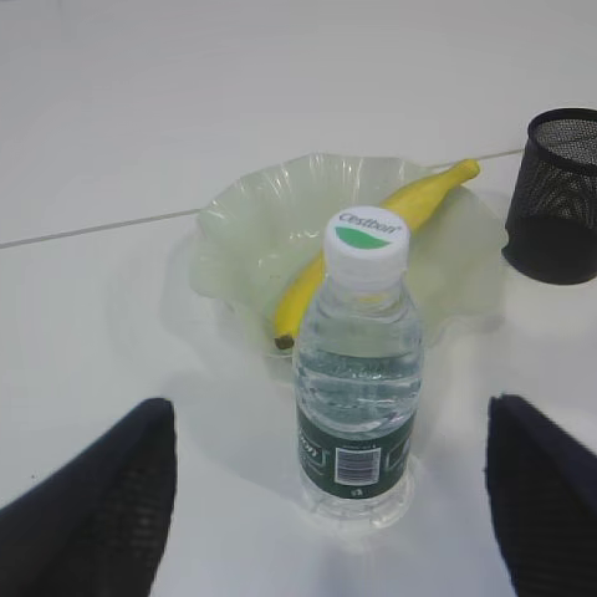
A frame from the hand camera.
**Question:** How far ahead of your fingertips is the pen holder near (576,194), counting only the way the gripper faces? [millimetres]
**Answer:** 306

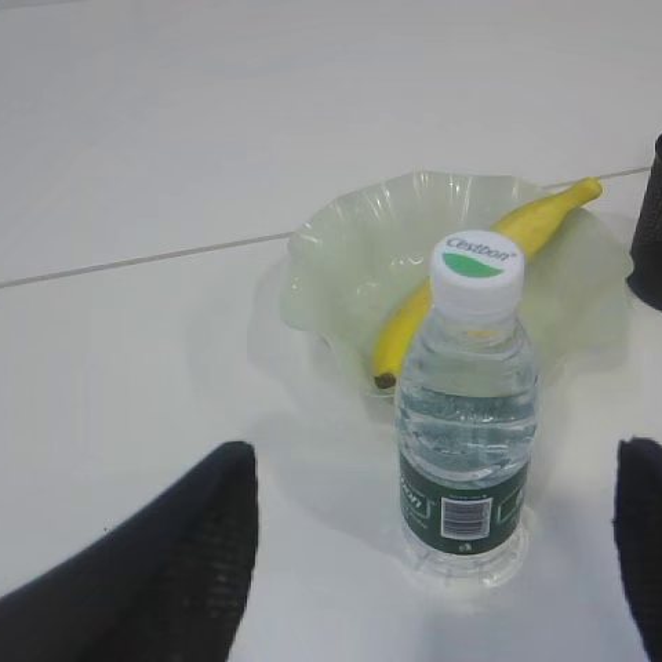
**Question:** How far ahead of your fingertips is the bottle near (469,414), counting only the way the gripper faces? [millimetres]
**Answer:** 120

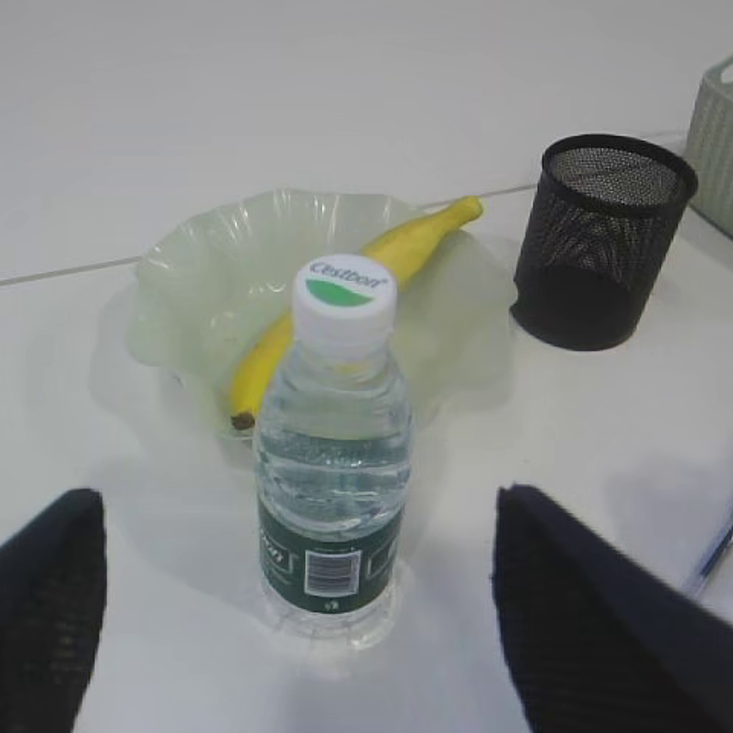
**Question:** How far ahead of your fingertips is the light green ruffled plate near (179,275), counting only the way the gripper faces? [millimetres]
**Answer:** 330

